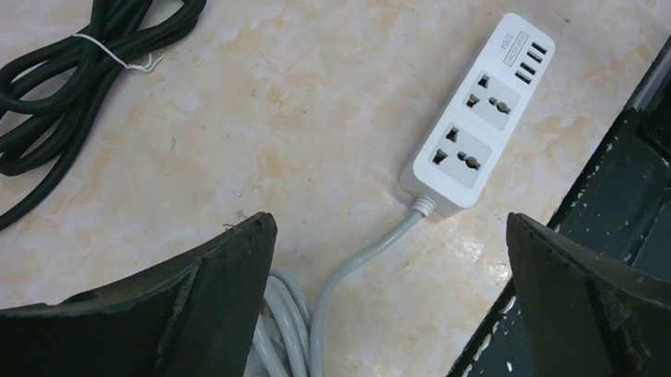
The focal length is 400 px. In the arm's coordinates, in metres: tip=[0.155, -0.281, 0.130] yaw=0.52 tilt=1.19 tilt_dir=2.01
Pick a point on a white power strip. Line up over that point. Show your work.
White power strip: pixel (449, 167)
Going straight down, the gripper lands at: (359, 254)
Gap right in the image ≈ 0.056 m
Gap up in the image ≈ 0.054 m
Image right, in the arm's axes = (cos(yaw), sin(yaw)) = (cos(0.52), sin(0.52)) = (0.868, 0.497)
Image up, in the arm's axes = (-sin(yaw), cos(yaw)) = (-0.497, 0.868)
Move = gap right × image right + gap up × image up = 0.056 × (0.868, 0.497) + 0.054 × (-0.497, 0.868) = (0.022, 0.075) m
New position = tip + move = (0.155, -0.281) + (0.022, 0.075) = (0.177, -0.206) m
Distance to move = √(0.022² + 0.075²) = 0.078 m
Lined up before moving (within 0.02 m)? 0.078 ≥ 0.02, so no
